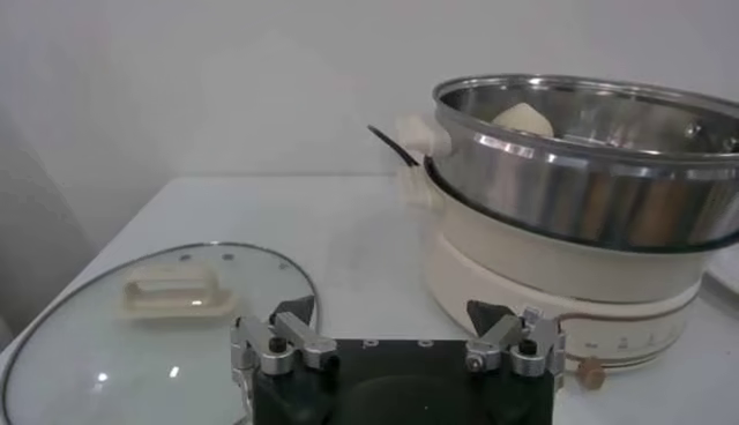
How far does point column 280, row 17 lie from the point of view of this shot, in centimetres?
57.2

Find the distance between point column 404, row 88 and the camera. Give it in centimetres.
63.2

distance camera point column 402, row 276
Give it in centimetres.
45.2

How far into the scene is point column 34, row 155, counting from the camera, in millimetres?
644

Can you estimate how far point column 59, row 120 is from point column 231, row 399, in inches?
23.2

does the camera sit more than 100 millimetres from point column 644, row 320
Yes

